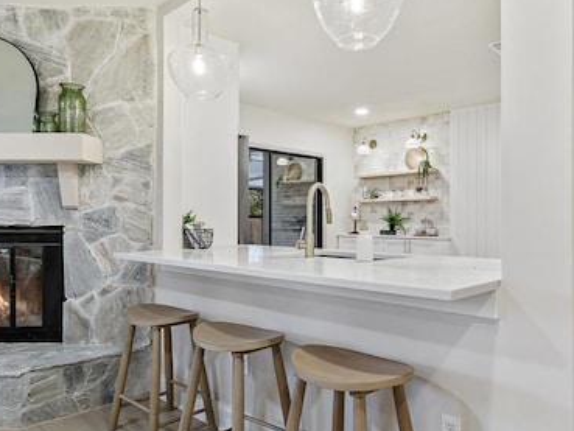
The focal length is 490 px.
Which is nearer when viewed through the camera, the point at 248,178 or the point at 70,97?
the point at 70,97

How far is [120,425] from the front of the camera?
8.88ft

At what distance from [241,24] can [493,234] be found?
372cm

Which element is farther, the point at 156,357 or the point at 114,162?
the point at 114,162

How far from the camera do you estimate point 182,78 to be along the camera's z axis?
2.63 meters

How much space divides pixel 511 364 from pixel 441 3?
232cm

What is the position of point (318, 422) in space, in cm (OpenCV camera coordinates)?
(14, 90, 208)

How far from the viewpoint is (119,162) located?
325 centimetres

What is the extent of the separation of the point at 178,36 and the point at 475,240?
4.01 m

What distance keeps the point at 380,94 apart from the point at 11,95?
3.28 m

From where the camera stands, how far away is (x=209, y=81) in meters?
2.63

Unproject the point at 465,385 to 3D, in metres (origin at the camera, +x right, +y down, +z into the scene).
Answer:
(0.59, 0.56, 1.55)

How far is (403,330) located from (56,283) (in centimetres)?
240

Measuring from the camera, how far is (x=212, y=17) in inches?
130

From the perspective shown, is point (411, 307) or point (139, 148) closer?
point (411, 307)

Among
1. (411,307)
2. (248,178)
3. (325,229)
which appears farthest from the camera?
(325,229)

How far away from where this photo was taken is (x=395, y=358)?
1.75 meters

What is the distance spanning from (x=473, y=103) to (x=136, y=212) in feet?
13.0

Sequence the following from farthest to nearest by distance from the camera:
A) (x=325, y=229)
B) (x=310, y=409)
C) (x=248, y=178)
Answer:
(x=325, y=229) → (x=248, y=178) → (x=310, y=409)

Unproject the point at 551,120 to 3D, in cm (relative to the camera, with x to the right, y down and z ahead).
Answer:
(78, -28, 142)

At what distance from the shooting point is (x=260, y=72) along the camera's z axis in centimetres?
439

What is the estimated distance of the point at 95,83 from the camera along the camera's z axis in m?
3.28

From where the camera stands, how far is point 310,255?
8.11 feet
